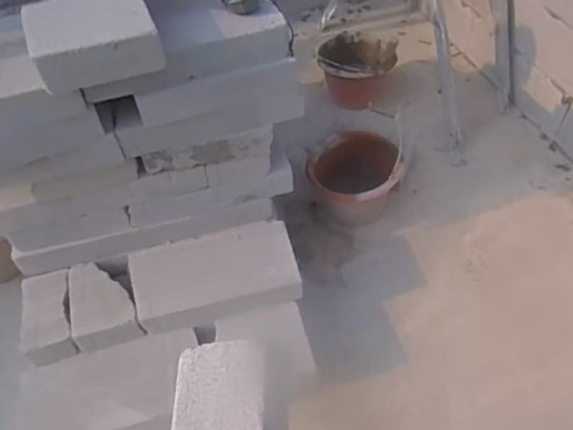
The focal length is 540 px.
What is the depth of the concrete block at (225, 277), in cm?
132.3
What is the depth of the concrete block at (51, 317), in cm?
123.1
